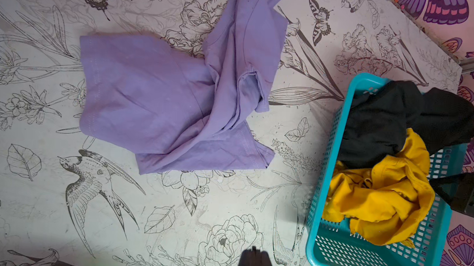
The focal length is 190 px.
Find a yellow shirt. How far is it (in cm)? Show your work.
Pixel: (384, 195)
Endpoints: (360, 235), (409, 128)
Span in pixels = √((409 - 360)² + (235 - 128)²) = 118 px
True span ≈ 22.9 cm
Distance from the camera = focal length · true span / span in pixels = 190 · 22.9 / 118 = 36.9 cm
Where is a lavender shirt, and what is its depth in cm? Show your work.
Pixel: (169, 104)
Endpoints: (86, 83), (274, 74)
Span in pixels = √((274 - 86)² + (83 - 74)²) = 188 px
True span ≈ 29.9 cm
Distance from the camera = focal length · true span / span in pixels = 190 · 29.9 / 188 = 30.2 cm
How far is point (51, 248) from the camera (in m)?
0.28
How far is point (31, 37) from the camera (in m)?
0.26
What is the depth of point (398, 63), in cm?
52.7
